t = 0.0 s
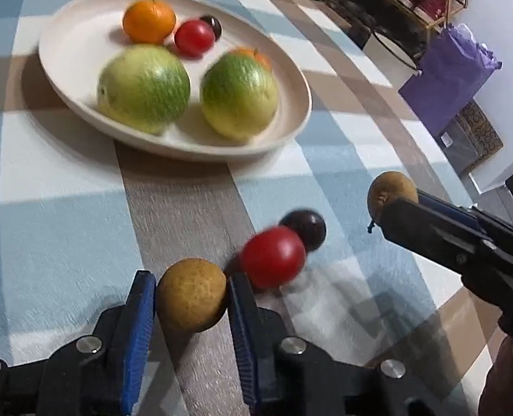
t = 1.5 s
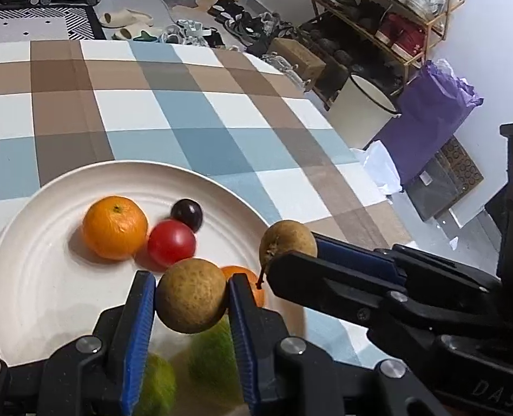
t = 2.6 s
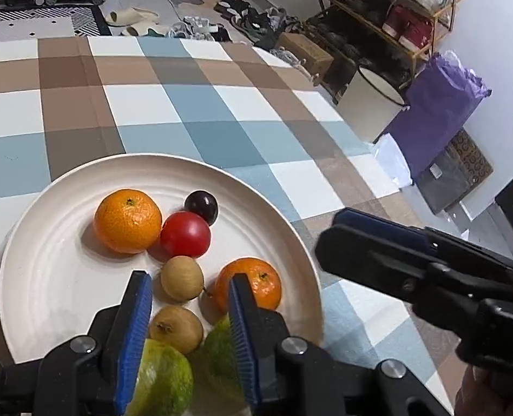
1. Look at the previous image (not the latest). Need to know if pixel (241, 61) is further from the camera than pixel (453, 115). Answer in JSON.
{"value": false}
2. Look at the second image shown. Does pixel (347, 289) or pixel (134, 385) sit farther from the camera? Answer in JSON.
{"value": "pixel (347, 289)"}
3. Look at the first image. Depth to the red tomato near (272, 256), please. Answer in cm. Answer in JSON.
{"value_cm": 15.1}
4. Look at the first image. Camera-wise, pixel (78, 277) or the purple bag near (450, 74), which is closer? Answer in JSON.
{"value": "pixel (78, 277)"}
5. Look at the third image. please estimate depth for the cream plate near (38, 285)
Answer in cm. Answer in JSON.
{"value_cm": 15.5}
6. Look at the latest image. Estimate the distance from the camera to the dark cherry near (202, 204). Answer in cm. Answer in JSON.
{"value_cm": 22.2}
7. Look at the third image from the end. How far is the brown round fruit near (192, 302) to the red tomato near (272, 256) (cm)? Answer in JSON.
{"value_cm": 4.9}
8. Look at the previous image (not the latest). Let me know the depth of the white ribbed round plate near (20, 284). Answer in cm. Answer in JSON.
{"value_cm": 15.2}
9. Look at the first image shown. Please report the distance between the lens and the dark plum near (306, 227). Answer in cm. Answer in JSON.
{"value_cm": 17.5}
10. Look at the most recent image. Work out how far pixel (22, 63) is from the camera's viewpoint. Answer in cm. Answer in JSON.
{"value_cm": 26.3}
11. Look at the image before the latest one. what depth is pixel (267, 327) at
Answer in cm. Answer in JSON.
{"value_cm": 9.5}
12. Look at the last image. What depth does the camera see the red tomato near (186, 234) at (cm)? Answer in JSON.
{"value_cm": 20.0}
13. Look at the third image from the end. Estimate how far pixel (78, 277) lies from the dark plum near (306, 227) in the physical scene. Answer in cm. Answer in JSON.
{"value_cm": 11.5}
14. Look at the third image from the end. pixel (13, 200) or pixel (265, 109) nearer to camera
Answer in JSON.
{"value": "pixel (13, 200)"}
